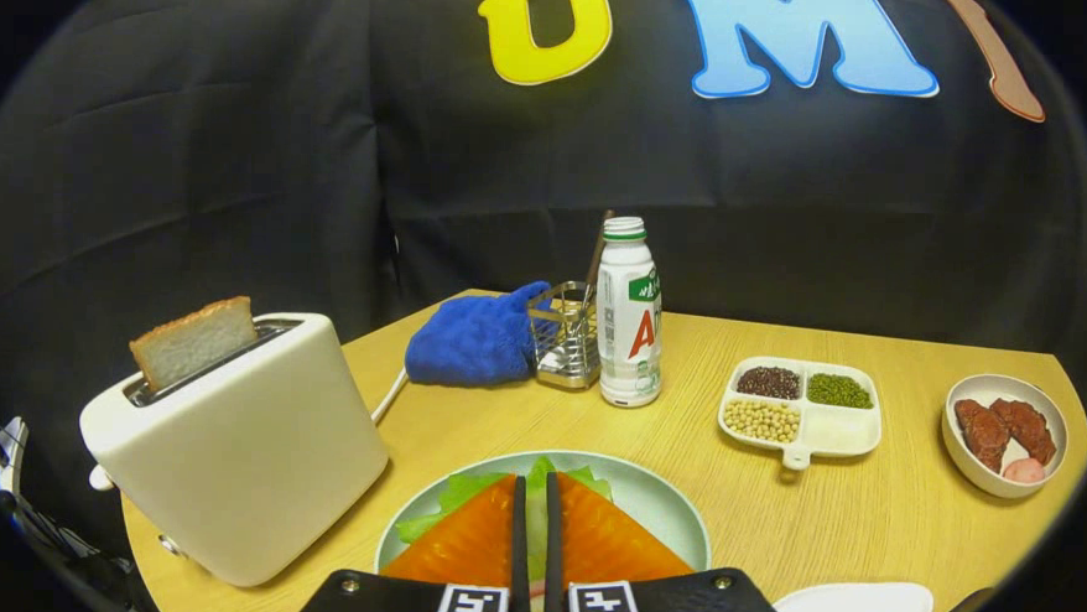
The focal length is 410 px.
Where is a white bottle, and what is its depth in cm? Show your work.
Location: (630, 281)
Edges: (597, 312), (660, 312)
Size in the image = 660 - 597 = 63 px
Actual size ≈ 6.0 cm
Distance = focal length × actual size / size in the image = 410 × 6.0 / 63 = 39.0 cm
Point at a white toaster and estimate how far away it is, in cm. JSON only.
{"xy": [239, 452], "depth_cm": 18.6}
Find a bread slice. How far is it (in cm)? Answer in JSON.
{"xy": [201, 337], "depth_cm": 21.4}
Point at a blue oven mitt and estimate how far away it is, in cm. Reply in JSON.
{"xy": [471, 349], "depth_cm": 46.8}
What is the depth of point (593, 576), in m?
0.079
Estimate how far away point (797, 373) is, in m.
0.381
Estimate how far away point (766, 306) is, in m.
0.532
